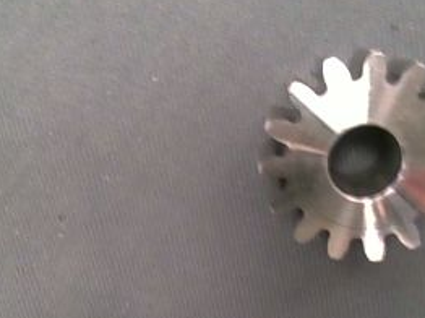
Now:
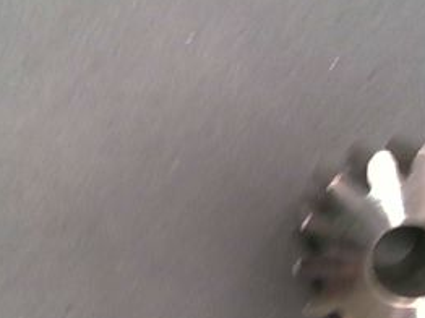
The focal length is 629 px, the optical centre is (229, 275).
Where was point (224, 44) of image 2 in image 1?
out of view
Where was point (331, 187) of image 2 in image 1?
[291, 91]
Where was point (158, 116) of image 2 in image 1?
[137, 32]
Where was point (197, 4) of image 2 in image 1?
out of view
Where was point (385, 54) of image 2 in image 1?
out of view
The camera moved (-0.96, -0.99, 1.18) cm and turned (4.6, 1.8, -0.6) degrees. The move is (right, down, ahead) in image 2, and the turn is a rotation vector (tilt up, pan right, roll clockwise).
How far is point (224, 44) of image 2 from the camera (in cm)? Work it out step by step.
Same point in image 1: out of view, so can't triangulate
Depth by eye ≈ 12.6 cm
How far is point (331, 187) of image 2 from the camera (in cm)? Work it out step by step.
Same point in image 1: (291, 91)
Lens distortion: small
Without the rotation = (291, 91) rotated by (-4.6, -1.8, 0.6) degrees = (272, 146)
Disparity in x = 272 - 331 = -59 px
Pixels from centre = 272 - 229 = 43 px
Depth = (focal length · move right - pixels from centre · move ahead) / disparity = (629 · (-0.96) - 43 · 1.18) / (-59) = (-603.84 - 50.74) / (-59) = -654.58 / (-59) = 11.1 cm
